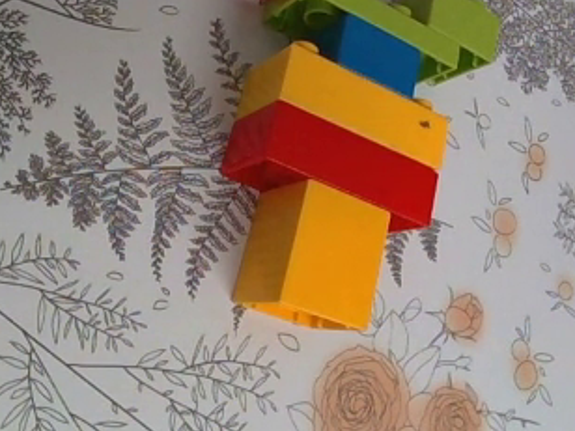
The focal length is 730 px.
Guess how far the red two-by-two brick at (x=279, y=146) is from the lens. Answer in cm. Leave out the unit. 21.5
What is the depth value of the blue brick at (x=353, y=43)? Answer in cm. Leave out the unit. 23.5
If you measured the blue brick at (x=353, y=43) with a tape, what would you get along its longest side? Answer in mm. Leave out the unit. 35
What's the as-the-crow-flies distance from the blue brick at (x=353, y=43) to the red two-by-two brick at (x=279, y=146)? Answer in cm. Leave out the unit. 4.6
